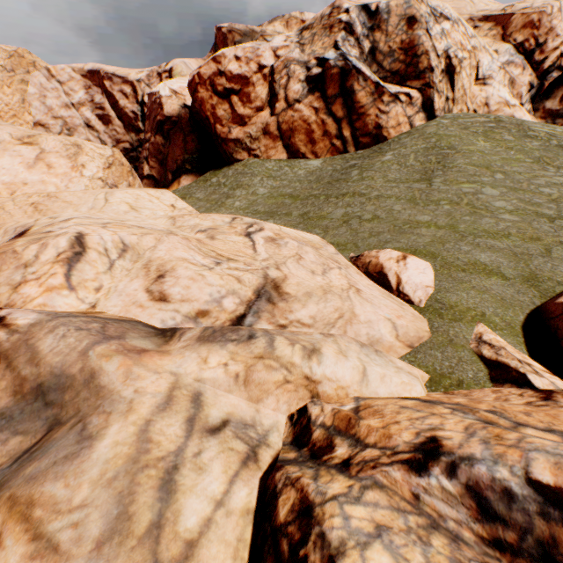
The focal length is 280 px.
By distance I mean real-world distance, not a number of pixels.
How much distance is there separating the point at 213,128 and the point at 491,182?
2820 centimetres

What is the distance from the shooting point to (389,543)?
260 cm

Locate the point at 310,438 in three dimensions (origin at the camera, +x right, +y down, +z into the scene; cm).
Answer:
(49, 262, 470)

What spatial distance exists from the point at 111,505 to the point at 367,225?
15.2 meters

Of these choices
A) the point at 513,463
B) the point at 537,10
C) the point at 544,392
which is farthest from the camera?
the point at 537,10

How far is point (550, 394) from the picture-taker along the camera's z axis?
5465 millimetres

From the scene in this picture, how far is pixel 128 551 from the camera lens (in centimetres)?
291

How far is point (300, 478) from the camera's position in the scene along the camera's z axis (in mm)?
3580

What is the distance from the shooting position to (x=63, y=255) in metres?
8.03

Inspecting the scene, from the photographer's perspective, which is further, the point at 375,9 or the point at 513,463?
the point at 375,9

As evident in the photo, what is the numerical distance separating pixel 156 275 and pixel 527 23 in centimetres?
5674

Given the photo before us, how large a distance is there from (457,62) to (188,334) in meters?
40.0

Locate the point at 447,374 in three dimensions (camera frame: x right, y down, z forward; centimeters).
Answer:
(425, 238, 721)

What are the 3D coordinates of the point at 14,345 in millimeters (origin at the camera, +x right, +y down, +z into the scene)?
(-4842, 1157, 5105)

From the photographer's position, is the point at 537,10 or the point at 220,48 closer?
the point at 537,10

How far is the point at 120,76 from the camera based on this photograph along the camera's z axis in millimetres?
44562

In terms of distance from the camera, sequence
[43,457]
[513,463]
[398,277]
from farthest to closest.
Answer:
[398,277] → [43,457] → [513,463]

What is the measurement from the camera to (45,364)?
16.1ft

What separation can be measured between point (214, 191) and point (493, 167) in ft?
75.0

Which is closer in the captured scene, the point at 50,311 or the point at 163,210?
the point at 50,311

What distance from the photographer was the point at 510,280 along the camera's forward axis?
10086 mm

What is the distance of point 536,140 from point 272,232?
2579 centimetres

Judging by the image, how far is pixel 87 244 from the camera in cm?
842
